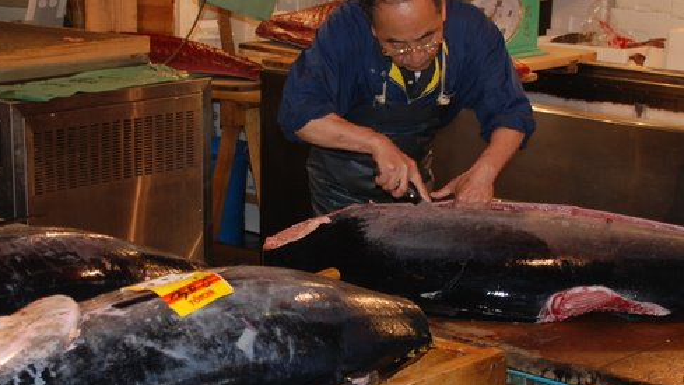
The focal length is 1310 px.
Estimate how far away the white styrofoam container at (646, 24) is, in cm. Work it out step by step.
Opposite edges: (609, 20), (673, 28)
Actual span: about 34.8 cm
Span in pixels = sqrt((673 - 609)^2 + (28 - 20)^2) = 64 px
Distance from the camera = focal length * actual span / span in pixels = 1310 * 34.8 / 64 = 712.3 cm
